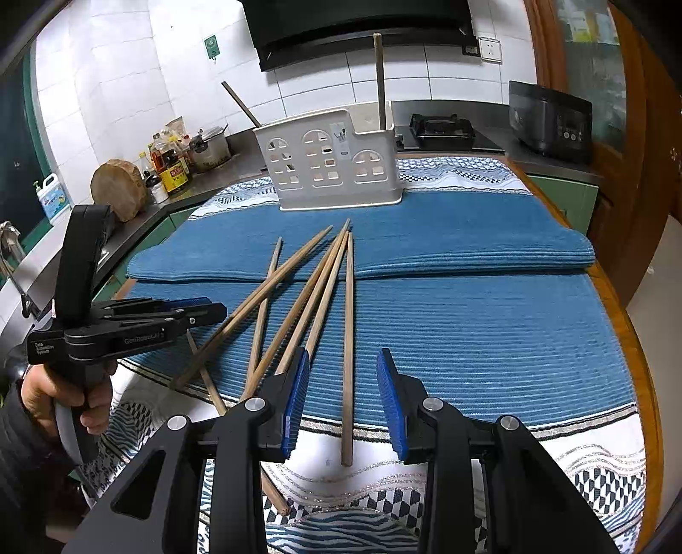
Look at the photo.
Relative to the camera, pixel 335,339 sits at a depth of 213 mm.
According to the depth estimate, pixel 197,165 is 997 mm from the camera.
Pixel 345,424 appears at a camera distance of 156 mm.
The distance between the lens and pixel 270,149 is 327 mm.
